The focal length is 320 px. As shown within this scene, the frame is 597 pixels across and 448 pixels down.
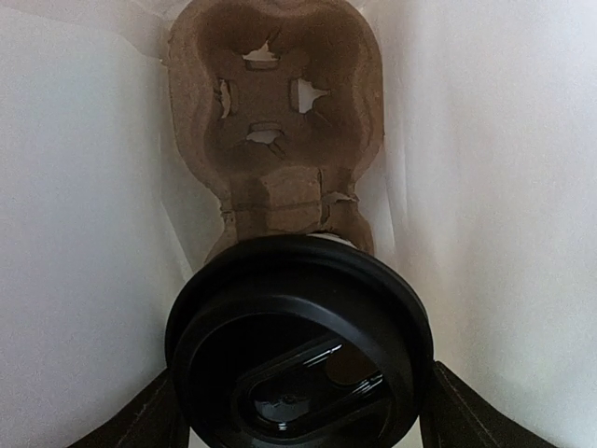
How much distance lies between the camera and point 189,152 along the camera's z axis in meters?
0.105

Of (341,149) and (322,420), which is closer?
(322,420)

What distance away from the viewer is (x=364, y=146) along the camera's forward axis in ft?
0.355

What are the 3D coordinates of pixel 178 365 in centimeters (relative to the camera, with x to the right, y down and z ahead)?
(-3.1, 3.6, 7.1)

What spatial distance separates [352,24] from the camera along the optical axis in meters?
0.097

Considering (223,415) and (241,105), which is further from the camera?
(241,105)

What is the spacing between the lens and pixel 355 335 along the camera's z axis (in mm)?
64

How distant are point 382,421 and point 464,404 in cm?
2.3

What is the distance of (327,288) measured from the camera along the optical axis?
7.0cm

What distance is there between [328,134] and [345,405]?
0.290ft

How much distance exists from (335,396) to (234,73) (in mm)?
107

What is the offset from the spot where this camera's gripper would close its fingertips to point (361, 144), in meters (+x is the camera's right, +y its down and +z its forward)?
(0.020, -0.080, 0.015)

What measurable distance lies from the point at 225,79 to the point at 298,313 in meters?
0.083

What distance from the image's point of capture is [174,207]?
0.140m

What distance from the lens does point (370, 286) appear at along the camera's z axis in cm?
7.6

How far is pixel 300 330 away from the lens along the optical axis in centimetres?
7.0

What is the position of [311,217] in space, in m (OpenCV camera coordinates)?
(0.004, -0.001, 0.112)

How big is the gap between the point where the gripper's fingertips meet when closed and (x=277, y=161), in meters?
0.075

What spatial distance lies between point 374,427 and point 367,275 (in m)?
0.043

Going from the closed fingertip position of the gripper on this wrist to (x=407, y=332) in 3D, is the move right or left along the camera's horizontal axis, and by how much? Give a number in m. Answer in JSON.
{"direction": "right", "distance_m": 0.027}

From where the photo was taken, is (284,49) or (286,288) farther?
(284,49)

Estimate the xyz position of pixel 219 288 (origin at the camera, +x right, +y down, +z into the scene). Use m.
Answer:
(-0.020, 0.017, 0.076)

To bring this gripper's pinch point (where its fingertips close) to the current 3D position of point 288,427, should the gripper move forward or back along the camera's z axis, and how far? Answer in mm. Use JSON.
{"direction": "back", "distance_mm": 18}

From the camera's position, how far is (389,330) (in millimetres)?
71
